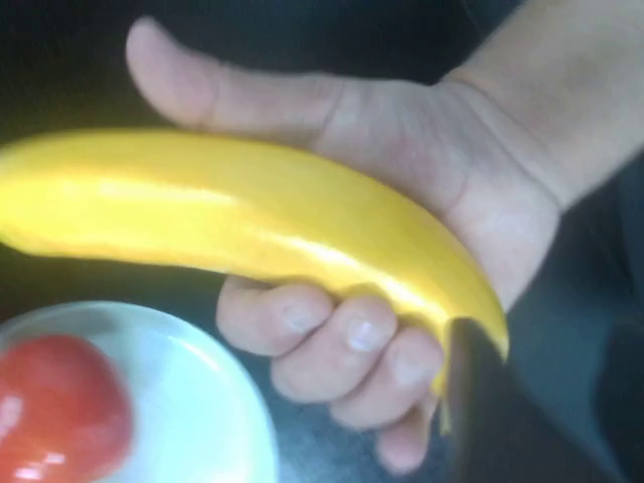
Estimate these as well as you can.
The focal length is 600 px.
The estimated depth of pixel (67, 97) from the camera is 31.5cm.
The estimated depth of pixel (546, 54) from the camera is 20.7cm.
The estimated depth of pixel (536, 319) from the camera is 39.0cm.
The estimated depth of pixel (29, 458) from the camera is 27.3cm.
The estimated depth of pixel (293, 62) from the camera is 34.8cm.
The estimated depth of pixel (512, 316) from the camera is 38.4cm.
